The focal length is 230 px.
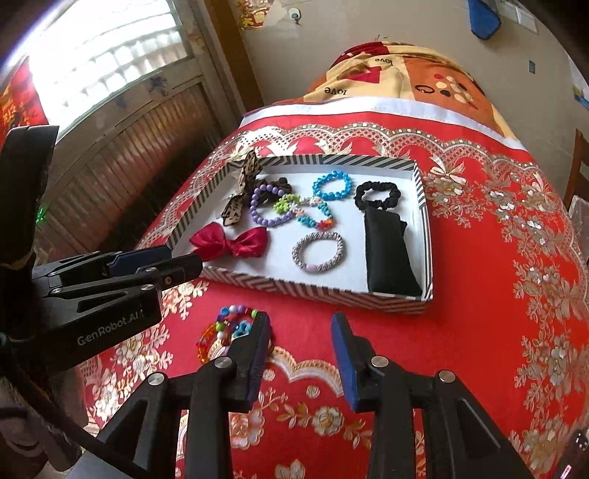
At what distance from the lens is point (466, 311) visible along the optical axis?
0.18 meters

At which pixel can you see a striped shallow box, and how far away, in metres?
(316,290), 0.203 metres

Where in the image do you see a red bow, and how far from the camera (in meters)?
(231, 243), 0.275 meters

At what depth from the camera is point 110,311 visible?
0.216 ft

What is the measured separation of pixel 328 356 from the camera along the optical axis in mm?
194

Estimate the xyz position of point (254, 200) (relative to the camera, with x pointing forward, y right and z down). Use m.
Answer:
(0.316, -0.060, -0.088)

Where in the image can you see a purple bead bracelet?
(268,222)

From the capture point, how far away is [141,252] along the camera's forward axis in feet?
0.49

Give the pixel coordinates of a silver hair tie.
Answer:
[318,252]

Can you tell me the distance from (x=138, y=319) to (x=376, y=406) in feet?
0.33

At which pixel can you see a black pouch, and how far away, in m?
[390,254], 0.202 m

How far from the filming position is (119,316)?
0.229 ft

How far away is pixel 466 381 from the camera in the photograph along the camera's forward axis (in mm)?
144

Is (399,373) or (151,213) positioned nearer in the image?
(399,373)

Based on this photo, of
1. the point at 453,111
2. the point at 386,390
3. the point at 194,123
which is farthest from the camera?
the point at 194,123

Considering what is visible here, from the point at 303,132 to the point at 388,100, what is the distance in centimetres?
19.6

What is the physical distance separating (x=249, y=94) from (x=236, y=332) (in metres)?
0.84

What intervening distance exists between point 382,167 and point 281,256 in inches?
8.07

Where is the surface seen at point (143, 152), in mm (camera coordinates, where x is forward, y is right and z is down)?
(434, -389, -279)

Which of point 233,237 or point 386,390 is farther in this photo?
point 233,237

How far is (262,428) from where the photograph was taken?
6.48 inches

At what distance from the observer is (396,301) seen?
0.18 m

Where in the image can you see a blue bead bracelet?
[331, 186]
